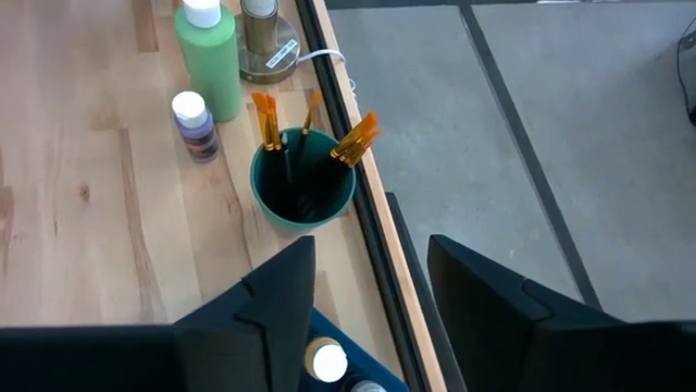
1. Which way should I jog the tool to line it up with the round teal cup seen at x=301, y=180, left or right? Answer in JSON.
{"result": "left"}
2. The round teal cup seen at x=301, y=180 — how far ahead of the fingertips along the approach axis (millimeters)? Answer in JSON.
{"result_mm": 230}
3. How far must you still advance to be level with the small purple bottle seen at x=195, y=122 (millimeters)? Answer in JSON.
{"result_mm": 227}
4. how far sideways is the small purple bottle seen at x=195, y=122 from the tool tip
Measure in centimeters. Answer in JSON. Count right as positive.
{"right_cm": -14.8}
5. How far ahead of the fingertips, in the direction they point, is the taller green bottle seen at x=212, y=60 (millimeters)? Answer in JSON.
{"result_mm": 240}
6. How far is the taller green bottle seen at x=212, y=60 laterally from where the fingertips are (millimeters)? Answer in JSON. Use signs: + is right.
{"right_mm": -130}
